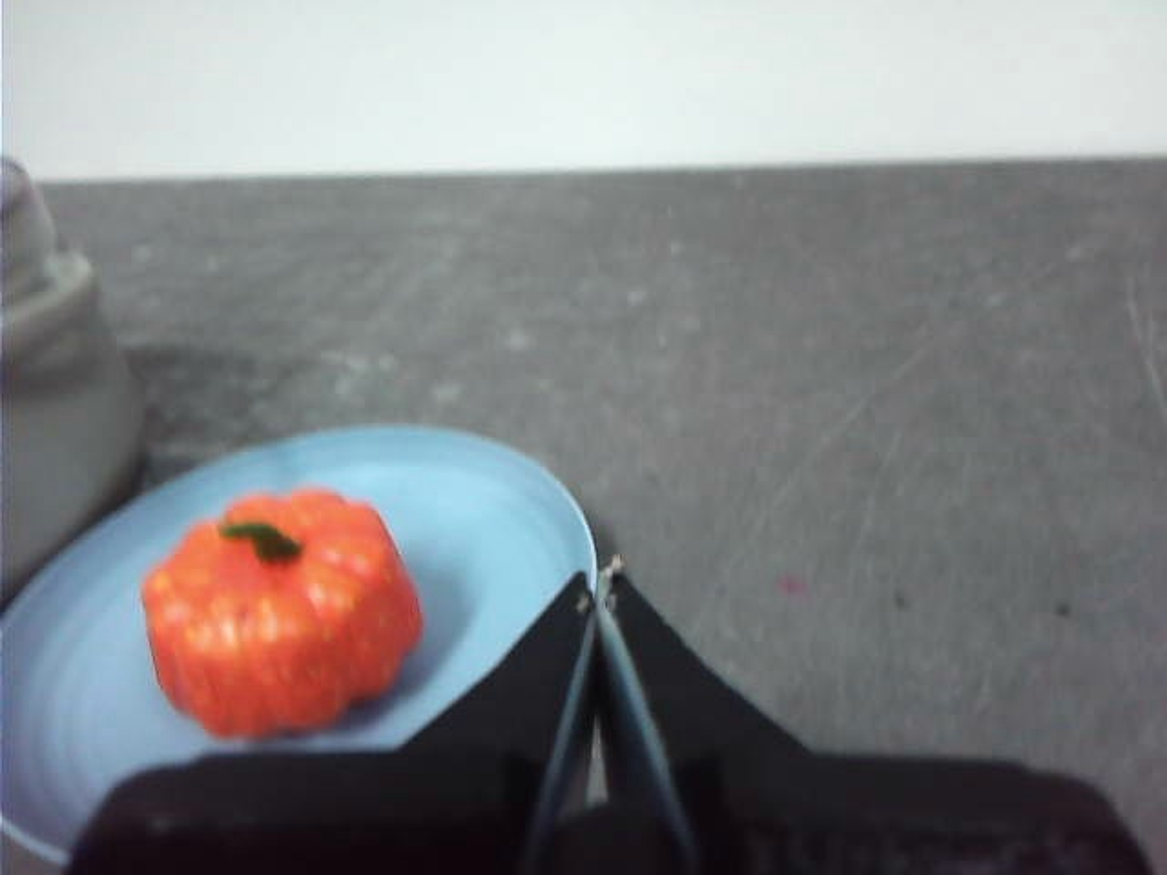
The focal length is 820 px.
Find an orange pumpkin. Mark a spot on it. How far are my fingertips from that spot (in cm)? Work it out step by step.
Where the fingertips would meet: pixel (597, 593), depth ≈ 13.4 cm
Orange pumpkin: pixel (281, 609), depth ≈ 23.2 cm
Ahead = object depth − fingertip depth = 23.2 − 13.4 = 9.8 cm
Right of the fingertips ≈ -8.9 cm
Down from the fingertips ≈ 2.3 cm
Total distance = √(ahead² + right² + down²) = √(9.8² + (-8.9)² + 2.3²) = 13.4 cm
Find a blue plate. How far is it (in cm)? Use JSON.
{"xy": [493, 536], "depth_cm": 32.6}
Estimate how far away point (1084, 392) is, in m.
0.39
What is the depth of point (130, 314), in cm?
54.6
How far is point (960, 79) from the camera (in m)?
0.66
